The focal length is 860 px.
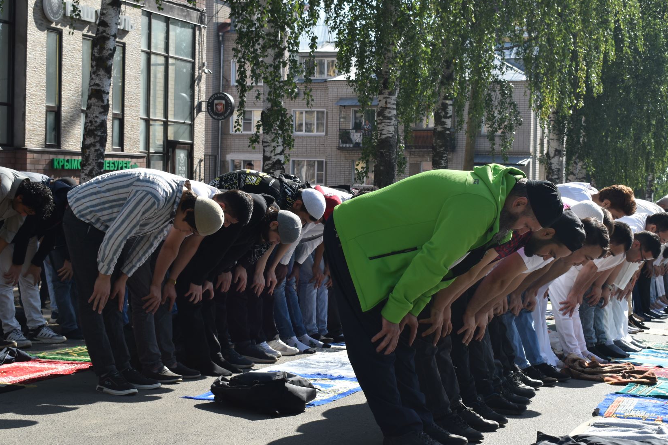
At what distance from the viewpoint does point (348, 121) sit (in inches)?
2022

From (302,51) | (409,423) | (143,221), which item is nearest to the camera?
(409,423)

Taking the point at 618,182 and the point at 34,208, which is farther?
the point at 618,182

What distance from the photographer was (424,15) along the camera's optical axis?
15.3 metres

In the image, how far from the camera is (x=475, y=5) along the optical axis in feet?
58.0

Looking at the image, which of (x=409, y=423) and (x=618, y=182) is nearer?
(x=409, y=423)

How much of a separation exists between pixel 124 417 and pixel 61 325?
12.4 feet

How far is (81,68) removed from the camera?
20.5m

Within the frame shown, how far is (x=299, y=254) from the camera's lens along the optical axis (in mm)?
9413

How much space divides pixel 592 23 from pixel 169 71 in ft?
37.5

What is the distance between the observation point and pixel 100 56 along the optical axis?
11765mm

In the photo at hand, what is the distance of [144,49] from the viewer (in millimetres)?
23063

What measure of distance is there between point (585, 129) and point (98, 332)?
20.1 metres

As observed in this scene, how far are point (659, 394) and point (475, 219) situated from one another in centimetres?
362

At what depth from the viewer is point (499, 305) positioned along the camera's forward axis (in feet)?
23.2

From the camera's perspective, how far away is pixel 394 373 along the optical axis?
18.1ft

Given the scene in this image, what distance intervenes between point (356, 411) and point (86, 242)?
2413 millimetres

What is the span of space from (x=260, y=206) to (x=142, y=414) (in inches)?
86.0

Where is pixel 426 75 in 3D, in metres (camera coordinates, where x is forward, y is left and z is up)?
(15.92, -1.72, 2.72)

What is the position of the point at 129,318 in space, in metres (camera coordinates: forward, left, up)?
(8.78, 2.07, -0.97)

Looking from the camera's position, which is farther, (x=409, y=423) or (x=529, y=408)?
(x=529, y=408)

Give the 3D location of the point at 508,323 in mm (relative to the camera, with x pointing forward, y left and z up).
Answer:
(7368, -1499, -865)

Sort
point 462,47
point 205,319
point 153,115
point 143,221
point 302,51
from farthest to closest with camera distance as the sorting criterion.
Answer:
point 302,51, point 153,115, point 462,47, point 205,319, point 143,221
